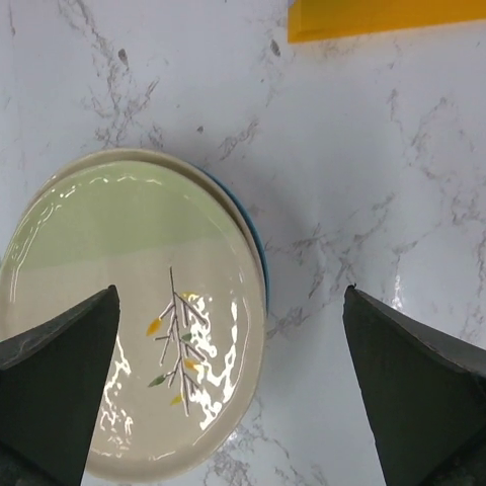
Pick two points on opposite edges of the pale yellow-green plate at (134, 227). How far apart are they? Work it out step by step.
Actual span ≈ 21.2 cm
Edges: (54, 184), (224, 440)
Span in the image = √((224 - 54)² + (440 - 184)²) = 307 px
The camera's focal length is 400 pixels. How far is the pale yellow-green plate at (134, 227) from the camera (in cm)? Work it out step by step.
Depth = focal length × actual span / span in the image = 400 × 21.2 / 307 = 27.6 cm
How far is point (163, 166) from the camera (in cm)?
26.4
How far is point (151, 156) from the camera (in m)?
0.266
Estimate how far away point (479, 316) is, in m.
0.253
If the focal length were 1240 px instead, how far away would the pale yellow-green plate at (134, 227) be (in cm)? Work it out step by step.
Depth = focal length × actual span / span in the image = 1240 × 21.2 / 307 = 85.6 cm
